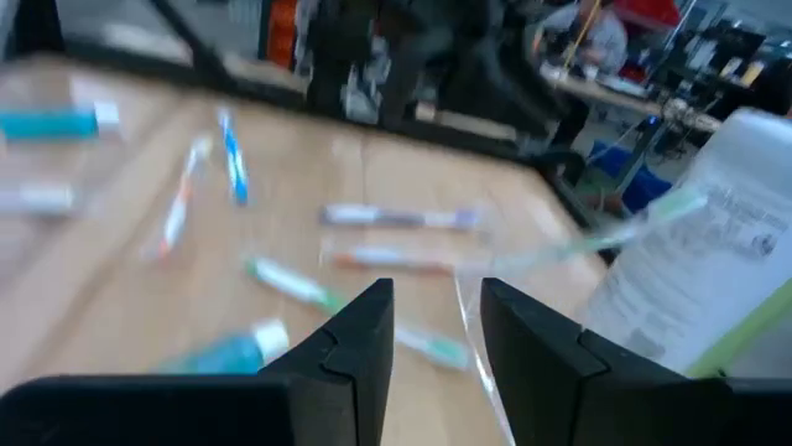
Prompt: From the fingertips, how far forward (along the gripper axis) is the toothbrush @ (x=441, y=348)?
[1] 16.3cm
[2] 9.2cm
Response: 1

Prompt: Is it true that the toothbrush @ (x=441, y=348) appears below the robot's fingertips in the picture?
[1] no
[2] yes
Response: 2

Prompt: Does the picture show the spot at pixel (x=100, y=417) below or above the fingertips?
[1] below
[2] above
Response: 1

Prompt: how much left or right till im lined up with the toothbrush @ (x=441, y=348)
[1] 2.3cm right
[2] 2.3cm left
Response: 1

